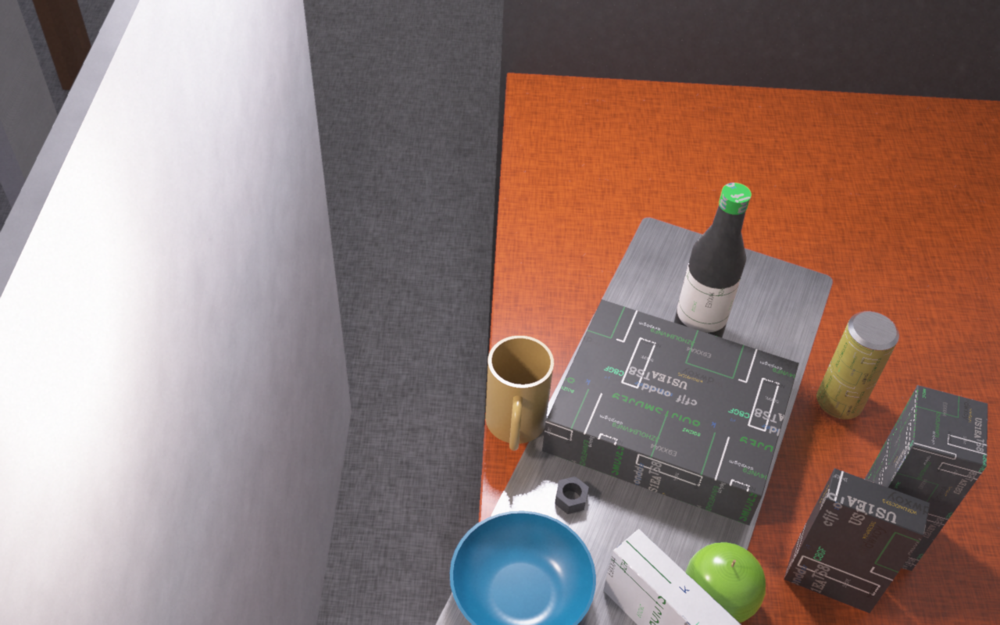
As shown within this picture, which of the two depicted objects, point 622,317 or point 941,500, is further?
point 622,317

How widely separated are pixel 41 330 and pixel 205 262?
1.291 ft

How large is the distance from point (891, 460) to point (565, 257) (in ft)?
1.618

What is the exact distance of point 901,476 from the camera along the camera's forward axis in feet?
3.202

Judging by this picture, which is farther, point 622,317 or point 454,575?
point 622,317

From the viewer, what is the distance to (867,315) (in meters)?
1.125

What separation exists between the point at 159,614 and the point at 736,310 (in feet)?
2.423

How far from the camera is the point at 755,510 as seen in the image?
1082 millimetres

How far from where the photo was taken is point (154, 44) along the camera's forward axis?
0.913 meters

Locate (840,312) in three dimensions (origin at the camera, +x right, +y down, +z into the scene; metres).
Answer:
(0.419, 0.000, 1.305)

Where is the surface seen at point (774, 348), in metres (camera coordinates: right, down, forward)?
(0.327, 0.043, 1.263)

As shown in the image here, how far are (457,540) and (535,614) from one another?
111.5 cm

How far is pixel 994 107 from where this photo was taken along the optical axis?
1.585m

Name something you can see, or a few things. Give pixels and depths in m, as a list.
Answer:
- box (672, 410): 1.124 m
- can (857, 364): 1.124 m

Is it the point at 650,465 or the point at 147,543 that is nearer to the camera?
the point at 147,543

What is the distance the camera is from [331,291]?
76.79 inches

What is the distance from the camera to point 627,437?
43.28 inches

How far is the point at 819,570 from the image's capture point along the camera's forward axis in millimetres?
1031
